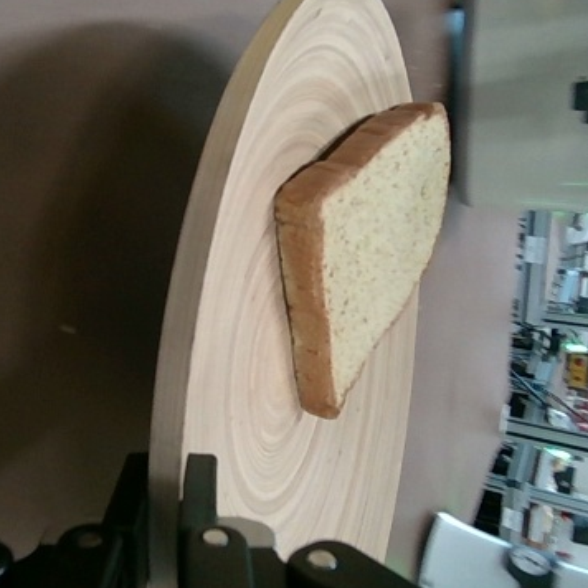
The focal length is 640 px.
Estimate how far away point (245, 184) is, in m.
0.207
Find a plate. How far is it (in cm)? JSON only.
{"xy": [237, 284], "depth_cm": 21.4}
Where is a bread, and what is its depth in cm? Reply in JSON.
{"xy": [370, 253], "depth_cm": 28.0}
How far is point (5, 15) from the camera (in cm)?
18.7
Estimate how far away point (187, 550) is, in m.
0.115
